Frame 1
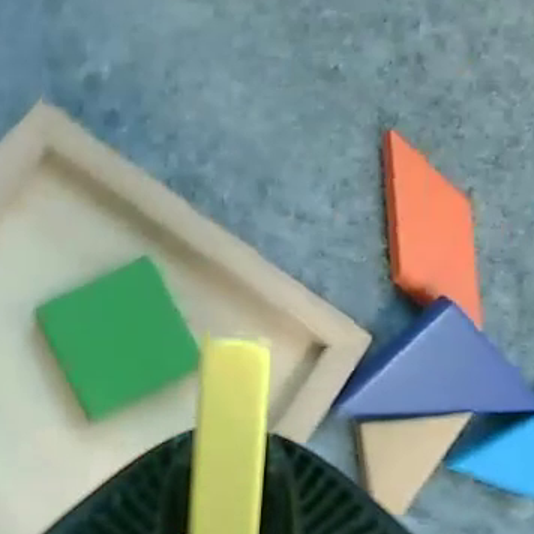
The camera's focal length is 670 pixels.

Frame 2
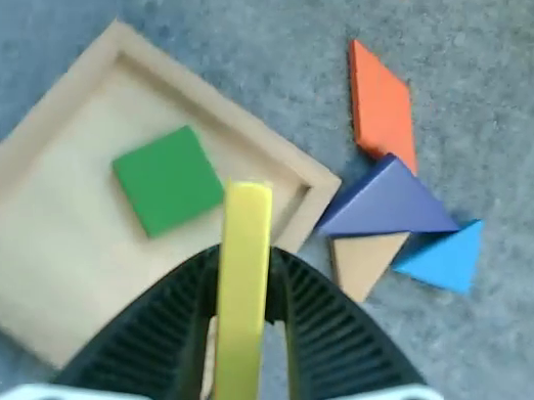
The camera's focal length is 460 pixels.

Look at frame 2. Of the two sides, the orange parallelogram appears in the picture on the right.
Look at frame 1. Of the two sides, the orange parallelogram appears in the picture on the right.
